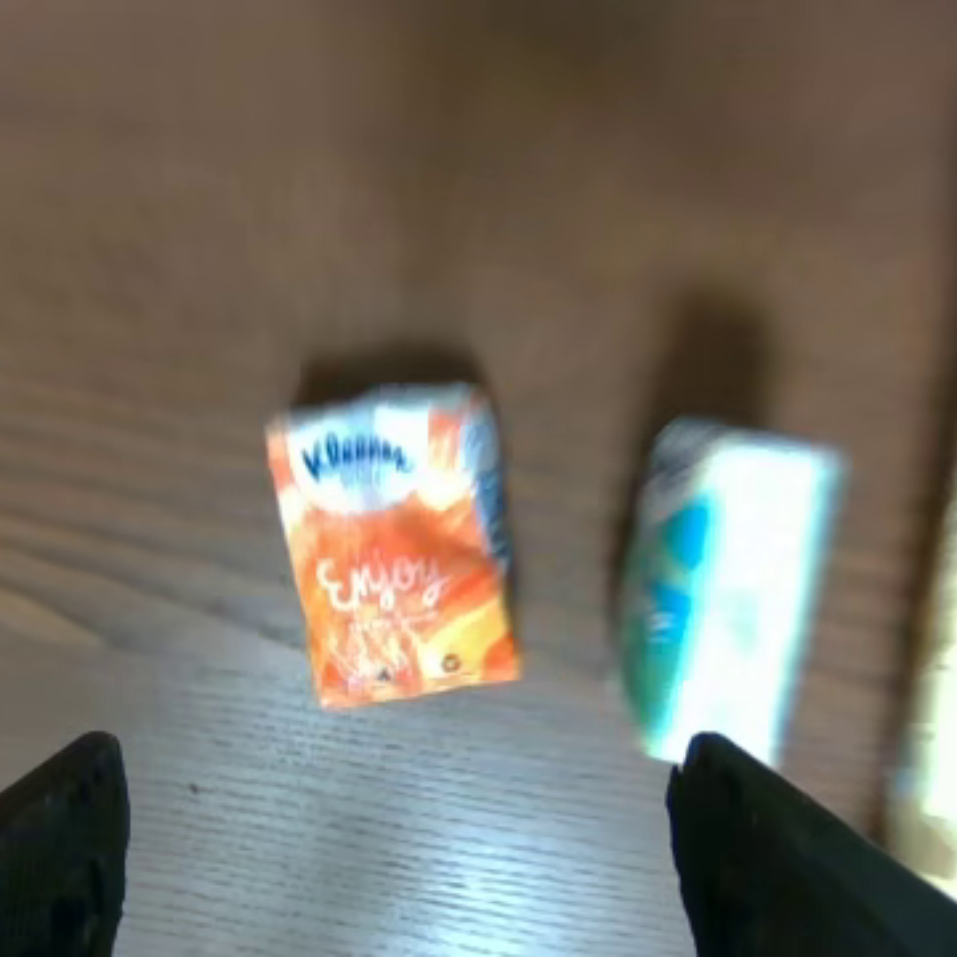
the snack bag at <381, 461> breadth ... 51 mm.
the snack bag at <381, 461> actual length ... 75 mm.
camera-to-snack bag at <381, 461> distance ... 207 mm.
